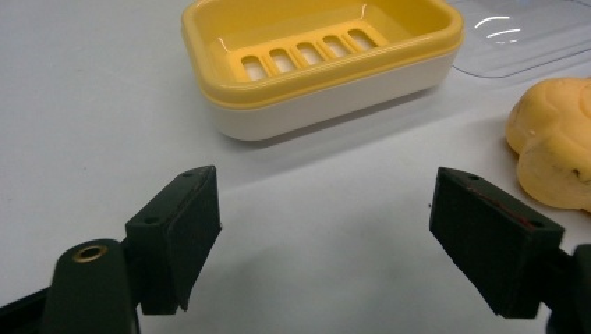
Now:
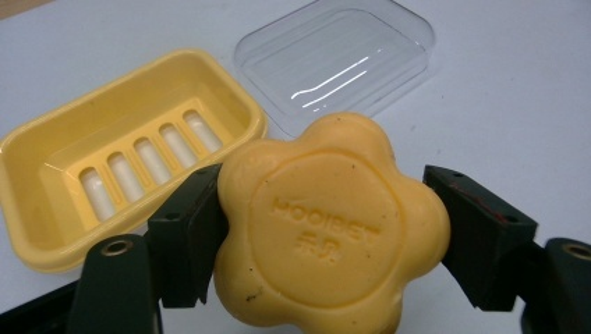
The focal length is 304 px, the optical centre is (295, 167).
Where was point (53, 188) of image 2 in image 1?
[221, 62]
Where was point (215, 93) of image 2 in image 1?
[390, 12]
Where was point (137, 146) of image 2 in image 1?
[298, 49]
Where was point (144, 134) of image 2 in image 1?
[308, 39]
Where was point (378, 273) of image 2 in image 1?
out of view
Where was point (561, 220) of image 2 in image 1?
out of view
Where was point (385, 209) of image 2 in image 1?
out of view
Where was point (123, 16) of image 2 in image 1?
out of view
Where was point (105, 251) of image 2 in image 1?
on the gripper
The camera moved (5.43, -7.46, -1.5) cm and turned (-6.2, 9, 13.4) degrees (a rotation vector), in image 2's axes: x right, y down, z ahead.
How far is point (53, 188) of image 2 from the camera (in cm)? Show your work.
Same point in image 1: (221, 62)
Lens distortion: small
With the camera's turn undone = (221, 62) rotated by (6.2, -9, -13.4) degrees = (134, 45)
Parallax in y = 45 - 188 = -143 px
Pixels from centre = 45 - 167 = -122 px
Depth = (focal length × move down - pixels from centre × move ahead) / parallax = (304 × (-7.46) - (-122) × (-1.5)) / (-143) = (-2267.84 - 183) / (-143) = -2450.84 / (-143) = 17.1 cm
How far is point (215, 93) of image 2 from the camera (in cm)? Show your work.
Same point in image 1: (390, 12)
Lens distortion: small
With the camera's turn undone = (390, 12) rotated by (6.2, -9, -13.4) degrees = (301, -40)
Parallax in y = -40 - 93 = -133 px
Pixels from centre = -40 - 167 = -207 px
Depth = (focal length × move down - pixels from centre × move ahead) / parallax = (304 × (-7.46) - (-207) × (-1.5)) / (-133) = (-2267.84 - 310.5) / (-133) = -2578.34 / (-133) = 19.4 cm
